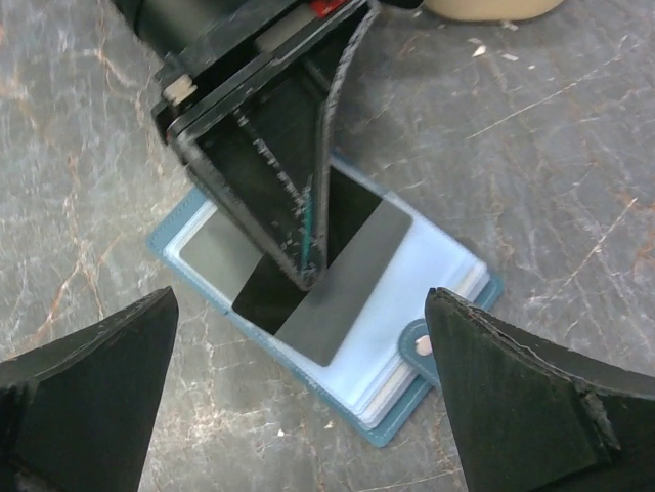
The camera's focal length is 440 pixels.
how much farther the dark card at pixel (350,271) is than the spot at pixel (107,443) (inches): 5
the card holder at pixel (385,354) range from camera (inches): 8
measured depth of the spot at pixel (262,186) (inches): 7
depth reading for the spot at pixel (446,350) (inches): 5
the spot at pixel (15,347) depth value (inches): 9
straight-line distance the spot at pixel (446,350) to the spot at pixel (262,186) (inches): 4
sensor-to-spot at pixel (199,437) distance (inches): 8
